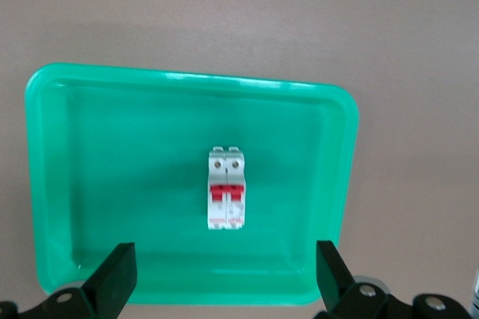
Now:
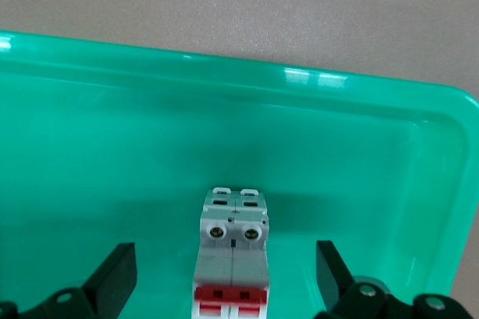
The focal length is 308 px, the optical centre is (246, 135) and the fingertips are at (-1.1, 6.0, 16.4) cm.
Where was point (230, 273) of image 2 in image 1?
[226, 180]
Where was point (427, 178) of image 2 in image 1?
[330, 135]
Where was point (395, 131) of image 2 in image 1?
[312, 110]
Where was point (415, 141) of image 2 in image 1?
[323, 115]
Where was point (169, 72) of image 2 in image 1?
[188, 83]
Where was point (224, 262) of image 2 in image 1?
[222, 178]
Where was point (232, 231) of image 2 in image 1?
[225, 164]
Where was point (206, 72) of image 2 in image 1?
[207, 82]
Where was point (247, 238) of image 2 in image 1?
[233, 167]
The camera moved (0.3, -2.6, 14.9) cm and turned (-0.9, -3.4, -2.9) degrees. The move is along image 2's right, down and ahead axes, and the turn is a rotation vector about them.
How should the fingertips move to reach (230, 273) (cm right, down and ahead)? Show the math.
Same point in image 1: (226, 180)
Lens distortion: small
With the camera's turn undone = (226, 180) rotated by (0.9, 3.4, 2.9) degrees = (242, 174)
Parallax in y = 174 - 273 = -99 px
Pixels from centre = 174 - 135 = 39 px
Depth = (focal length * move down - pixels from centre * move ahead) / parallax = (308 * (-2.6) - 39 * 14.9) / (-99) = (-800.8 - 581.1) / (-99) = -1381.9 / (-99) = 14.0 cm
Right of the camera = (x - centre x) * depth / focal length = (230 - 246) * 14.0 / 308 = -0.7 cm
Down from the camera = (y - centre y) * depth / focal length = (273 - 135) * 14.0 / 308 = 6.3 cm
From the fingertips = (right, down, depth) - fingertips = (-0.7, 6.3, 14.0) - (-1.1, 6.0, 16.4) = (0.4, 0.3, -2.4) cm
Would closing now pinch that exact spot? maybe
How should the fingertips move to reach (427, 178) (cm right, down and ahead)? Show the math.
Same point in image 1: (330, 135)
Lens distortion: small
With the camera's turn undone = (330, 135) rotated by (0.9, 3.4, 2.9) degrees = (350, 135)
Parallax in x = 350 - 427 = -77 px
Pixels from centre = 350 - 246 = 104 px
Depth = (focal length * move right - pixels from centre * move ahead) / parallax = (308 * 0.3 - 104 * 14.9) / (-77) = (92.4 - 1549.6) / (-77) = -1457.2 / (-77) = 18.9 cm
Right of the camera = (x - centre x) * depth / focal length = (427 - 246) * 18.9 / 308 = 11.1 cm
Down from the camera = (y - centre y) * depth / focal length = (178 - 135) * 18.9 / 308 = 2.6 cm
From the fingertips = (right, down, depth) - fingertips = (11.1, 2.6, 18.9) - (-1.1, 6.0, 16.4) = (12.2, -3.4, 2.5) cm
Would closing now pinch that exact spot? no
